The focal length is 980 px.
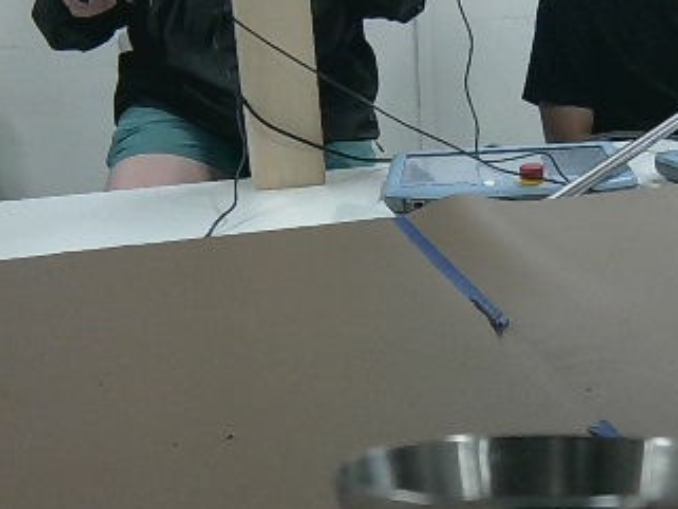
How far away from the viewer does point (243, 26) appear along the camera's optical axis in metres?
1.267

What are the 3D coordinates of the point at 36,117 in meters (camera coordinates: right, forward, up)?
(-0.715, 2.464, 0.326)

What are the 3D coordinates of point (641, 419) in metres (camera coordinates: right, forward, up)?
(0.123, 0.389, -0.067)

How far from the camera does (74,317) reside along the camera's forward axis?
22.35 inches

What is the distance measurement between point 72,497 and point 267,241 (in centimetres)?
33.6

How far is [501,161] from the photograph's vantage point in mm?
1239

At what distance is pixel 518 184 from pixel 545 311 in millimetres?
617

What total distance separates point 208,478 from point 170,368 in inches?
4.52

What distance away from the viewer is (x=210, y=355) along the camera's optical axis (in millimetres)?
499

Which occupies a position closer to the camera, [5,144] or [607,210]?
[607,210]

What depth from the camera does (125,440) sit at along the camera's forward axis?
417mm

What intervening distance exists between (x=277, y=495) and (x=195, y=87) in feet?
4.268

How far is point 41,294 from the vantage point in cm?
61.5

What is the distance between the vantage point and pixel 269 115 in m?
1.303

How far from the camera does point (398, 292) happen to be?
22.35 inches

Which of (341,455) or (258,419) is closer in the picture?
(341,455)

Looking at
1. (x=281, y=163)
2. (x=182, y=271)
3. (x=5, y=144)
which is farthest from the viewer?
(x=5, y=144)

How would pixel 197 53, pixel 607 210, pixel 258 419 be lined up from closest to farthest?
pixel 258 419 → pixel 607 210 → pixel 197 53

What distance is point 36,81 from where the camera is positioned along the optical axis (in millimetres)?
2442

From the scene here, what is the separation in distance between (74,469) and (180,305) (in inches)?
7.38

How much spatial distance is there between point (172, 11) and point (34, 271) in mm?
1055

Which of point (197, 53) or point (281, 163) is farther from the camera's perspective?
point (197, 53)

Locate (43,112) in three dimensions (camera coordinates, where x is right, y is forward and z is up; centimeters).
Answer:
(-70.0, 246.2, 33.6)
